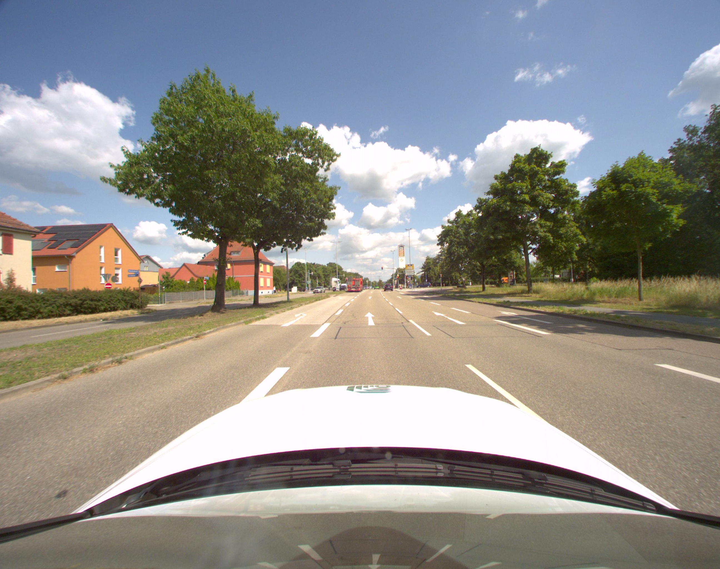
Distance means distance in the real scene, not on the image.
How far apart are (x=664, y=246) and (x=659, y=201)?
20245mm

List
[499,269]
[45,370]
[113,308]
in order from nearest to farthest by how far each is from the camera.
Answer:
1. [45,370]
2. [113,308]
3. [499,269]

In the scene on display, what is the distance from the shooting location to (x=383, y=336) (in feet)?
26.2

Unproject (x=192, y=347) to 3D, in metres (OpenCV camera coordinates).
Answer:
(-4.40, 1.62, 6.86)

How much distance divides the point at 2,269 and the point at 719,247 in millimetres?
57438

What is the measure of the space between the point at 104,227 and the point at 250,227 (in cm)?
3764

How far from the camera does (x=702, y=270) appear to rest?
2421 centimetres

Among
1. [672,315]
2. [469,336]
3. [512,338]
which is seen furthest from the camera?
[672,315]

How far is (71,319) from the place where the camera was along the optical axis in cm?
1610

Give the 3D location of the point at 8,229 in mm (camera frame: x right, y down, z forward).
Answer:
(-25611, -3812, 19337)

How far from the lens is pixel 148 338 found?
7476 mm

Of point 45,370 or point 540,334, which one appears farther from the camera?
point 540,334

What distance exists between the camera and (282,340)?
7610mm

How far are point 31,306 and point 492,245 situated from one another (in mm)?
32085

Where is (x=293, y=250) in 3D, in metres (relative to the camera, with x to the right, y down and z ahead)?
(-6.07, -2.74, 22.77)

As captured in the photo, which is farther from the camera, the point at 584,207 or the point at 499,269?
the point at 499,269

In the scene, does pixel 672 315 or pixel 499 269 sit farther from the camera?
pixel 499 269

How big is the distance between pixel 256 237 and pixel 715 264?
1525 inches

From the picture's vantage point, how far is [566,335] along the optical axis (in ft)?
26.0

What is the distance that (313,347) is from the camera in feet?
21.3

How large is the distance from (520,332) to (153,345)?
10227 millimetres

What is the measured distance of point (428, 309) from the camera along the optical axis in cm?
1635

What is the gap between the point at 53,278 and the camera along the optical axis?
33718 mm
